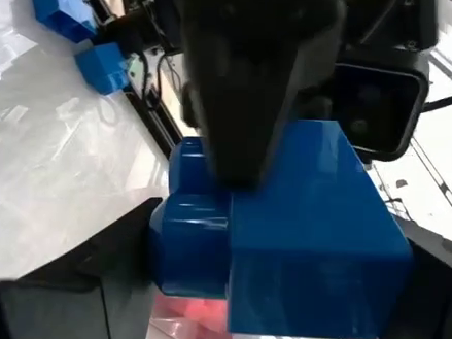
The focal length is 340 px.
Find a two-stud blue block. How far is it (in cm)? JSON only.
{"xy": [291, 249], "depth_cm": 6.9}
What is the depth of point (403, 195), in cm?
381.6
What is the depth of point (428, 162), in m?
3.621
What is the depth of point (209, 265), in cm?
7.9
